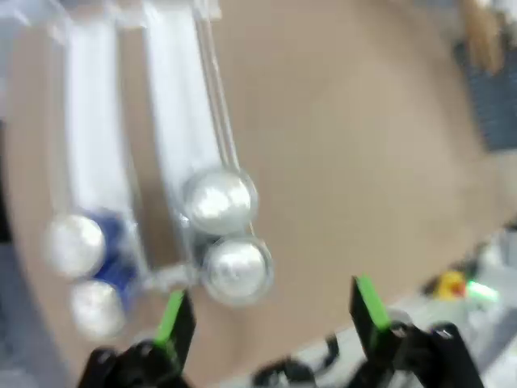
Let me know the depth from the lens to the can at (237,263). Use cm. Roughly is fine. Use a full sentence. The distance from the camera to the can at (237,263) is 22 centimeters.
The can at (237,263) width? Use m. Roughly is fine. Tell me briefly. The can at (237,263) measures 0.06 meters across.
